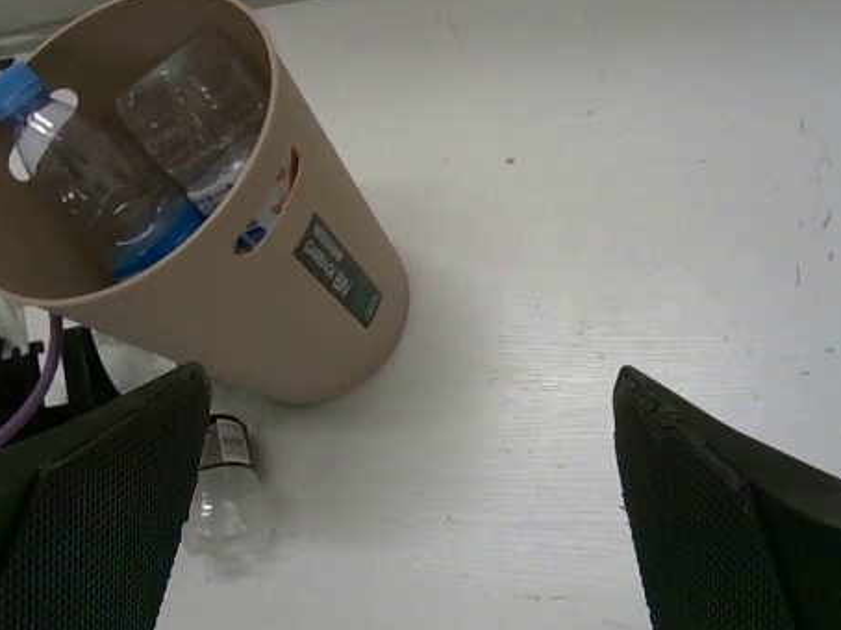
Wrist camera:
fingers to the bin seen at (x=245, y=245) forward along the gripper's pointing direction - 16.5 cm
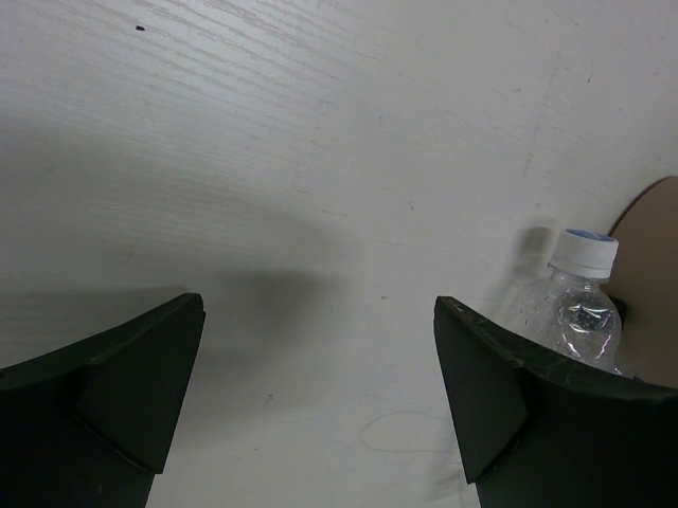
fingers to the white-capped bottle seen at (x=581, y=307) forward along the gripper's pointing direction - 4.6 cm
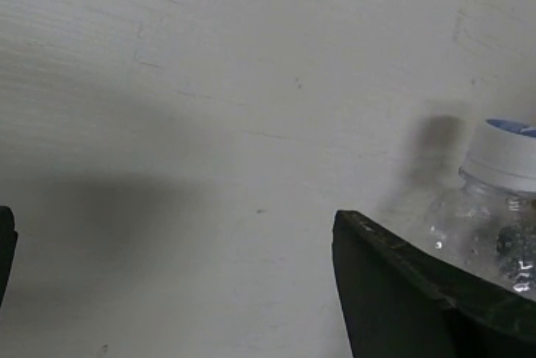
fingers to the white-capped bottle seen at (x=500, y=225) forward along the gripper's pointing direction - 4.9 cm
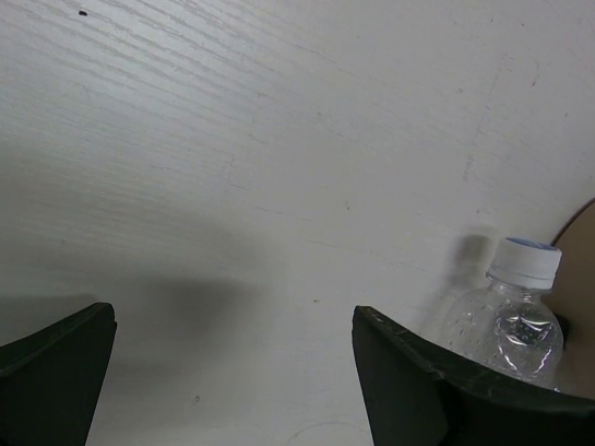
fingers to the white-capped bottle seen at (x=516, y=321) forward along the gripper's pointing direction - 4.4 cm
